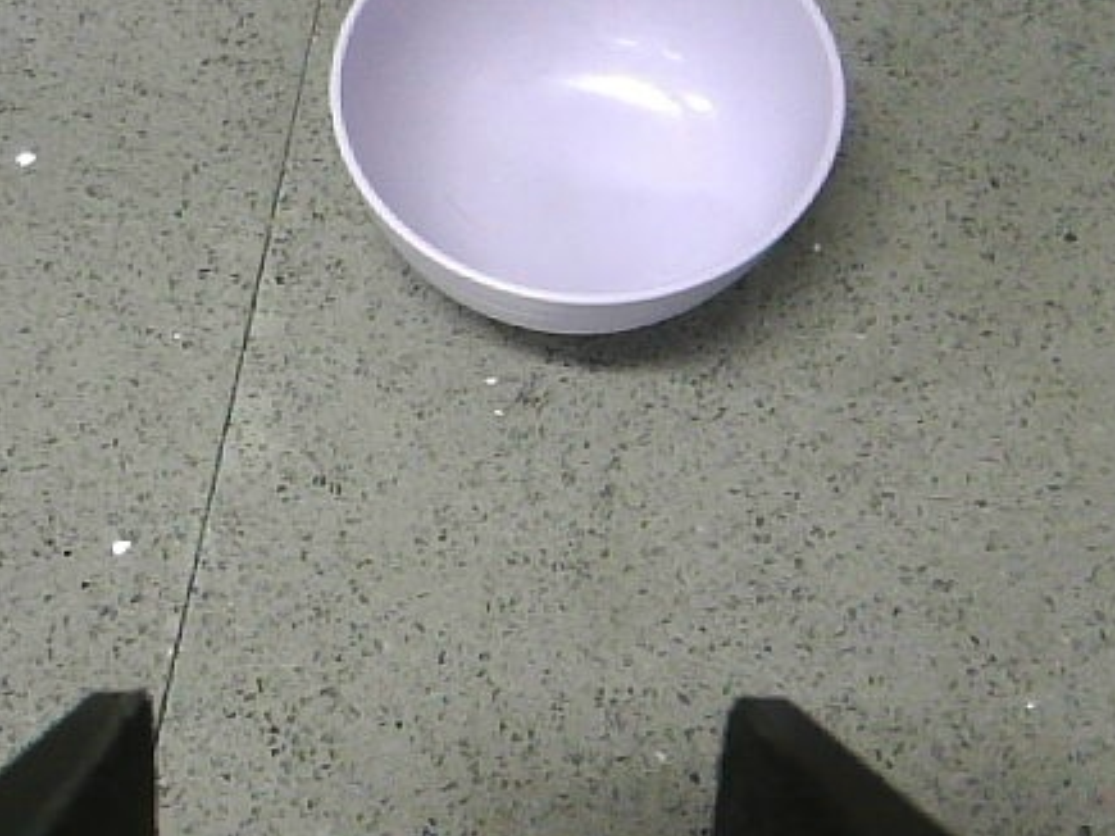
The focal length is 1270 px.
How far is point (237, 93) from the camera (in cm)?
40.1
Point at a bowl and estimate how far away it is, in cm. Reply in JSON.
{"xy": [590, 85], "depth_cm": 38.0}
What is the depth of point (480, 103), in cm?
37.7
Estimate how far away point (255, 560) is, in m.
0.342
